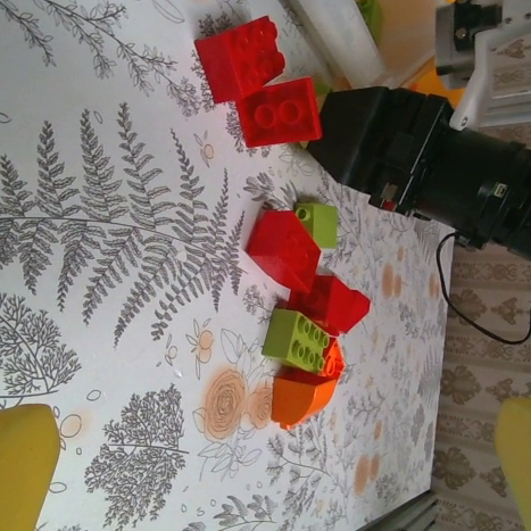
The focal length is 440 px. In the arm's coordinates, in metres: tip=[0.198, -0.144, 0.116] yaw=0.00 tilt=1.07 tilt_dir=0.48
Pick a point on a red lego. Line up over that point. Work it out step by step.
Red lego: at (242, 59)
Spot straight below the gripper: (9, 358)
Offset right in the image: about 0.109 m
Offset up in the image: about 0.131 m
Image right, in the arm's axes = (cos(yaw), sin(yaw)) = (cos(0.00), sin(0.00)) = (1.000, 0.000)
Image up, in the arm's axes = (-sin(yaw), cos(yaw)) = (0.000, 1.000)
Move = offset right * image right + offset up * image up = 0.109 * (1.000, 0.000) + 0.131 * (0.000, 1.000) = (0.109, 0.131) m
New position = tip + move = (0.198, -0.144) + (0.109, 0.131) = (0.307, -0.013) m
Distance to move = sqrt(0.109^2 + 0.131^2) = 0.170 m
Lined up before the move (within 0.02 m)? 0.170 >= 0.02, so no
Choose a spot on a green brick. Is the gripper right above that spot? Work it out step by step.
Green brick: at (298, 342)
Spot straight below the gripper: (9, 358)
Offset right in the image: about 0.166 m
Offset up in the image: about -0.026 m (measured parallel to the ground, though from here the point appears above the landing spot)
Image right, in the arm's axes = (cos(yaw), sin(yaw)) = (cos(0.00), sin(0.00)) = (1.000, 0.000)
Image up, in the arm's axes = (-sin(yaw), cos(yaw)) = (0.000, 1.000)
Move = offset right * image right + offset up * image up = 0.166 * (1.000, 0.000) + (-0.026) * (0.000, 1.000) = (0.166, -0.026) m
New position = tip + move = (0.198, -0.144) + (0.166, -0.026) = (0.364, -0.170) m
Distance to move = sqrt(0.166^2 + (-0.026)^2) = 0.168 m
Lined up (within 0.02 m)? 0.168 >= 0.02, so no
